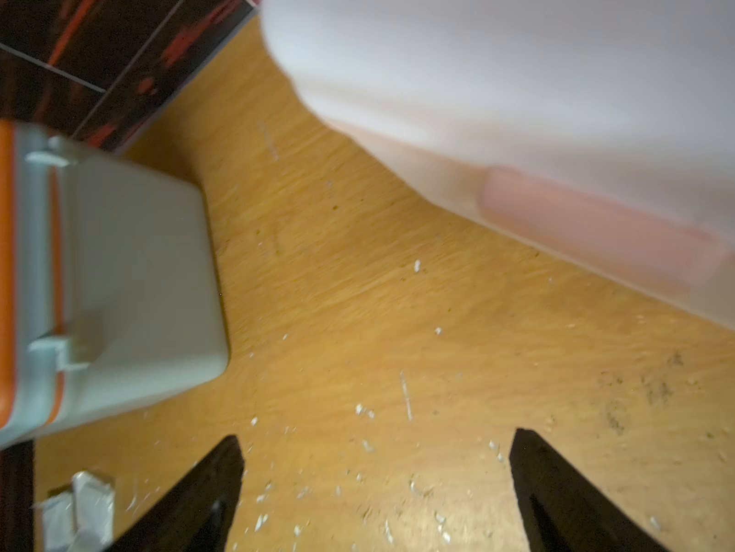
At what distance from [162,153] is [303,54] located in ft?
1.393

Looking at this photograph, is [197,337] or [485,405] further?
[197,337]

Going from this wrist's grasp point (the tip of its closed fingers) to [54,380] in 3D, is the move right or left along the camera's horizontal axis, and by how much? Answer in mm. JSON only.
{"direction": "left", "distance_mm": 200}

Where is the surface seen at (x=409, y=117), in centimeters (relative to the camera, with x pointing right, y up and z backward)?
(1.1, 3.9, -8.0)

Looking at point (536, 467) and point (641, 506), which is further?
point (641, 506)

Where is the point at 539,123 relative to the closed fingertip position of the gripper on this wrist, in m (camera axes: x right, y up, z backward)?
(0.033, 0.079, 0.032)

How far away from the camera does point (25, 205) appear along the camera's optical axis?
0.711 ft

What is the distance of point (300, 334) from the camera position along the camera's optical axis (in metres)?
0.272

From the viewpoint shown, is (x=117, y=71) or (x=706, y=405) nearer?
(x=706, y=405)

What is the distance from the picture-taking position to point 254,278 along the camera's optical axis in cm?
30.7

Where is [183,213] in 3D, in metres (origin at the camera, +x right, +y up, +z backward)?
(-0.192, 0.061, -0.325)

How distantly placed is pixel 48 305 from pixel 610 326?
1.135 feet

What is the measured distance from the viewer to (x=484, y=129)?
0.069 meters

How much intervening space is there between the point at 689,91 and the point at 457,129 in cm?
4.0

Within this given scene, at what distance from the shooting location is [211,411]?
32.4cm

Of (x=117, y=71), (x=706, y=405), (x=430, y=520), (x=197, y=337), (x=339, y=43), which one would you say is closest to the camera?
(x=339, y=43)

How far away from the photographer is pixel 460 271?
208 mm

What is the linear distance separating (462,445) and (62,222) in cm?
31.8

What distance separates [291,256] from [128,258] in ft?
0.433

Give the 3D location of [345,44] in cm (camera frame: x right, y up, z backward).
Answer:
(-0.6, 5.5, -7.9)

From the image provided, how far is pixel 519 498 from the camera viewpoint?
0.280 feet

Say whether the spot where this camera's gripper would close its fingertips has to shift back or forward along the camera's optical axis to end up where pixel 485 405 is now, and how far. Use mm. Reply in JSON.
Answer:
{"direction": "forward", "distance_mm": 98}

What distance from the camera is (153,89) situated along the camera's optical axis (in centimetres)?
43.2

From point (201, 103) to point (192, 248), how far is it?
0.178 m

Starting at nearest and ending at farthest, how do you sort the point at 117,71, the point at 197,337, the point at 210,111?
the point at 197,337 → the point at 210,111 → the point at 117,71

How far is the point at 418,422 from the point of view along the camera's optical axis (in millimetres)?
214

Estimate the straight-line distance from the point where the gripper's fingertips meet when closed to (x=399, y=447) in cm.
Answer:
14.1
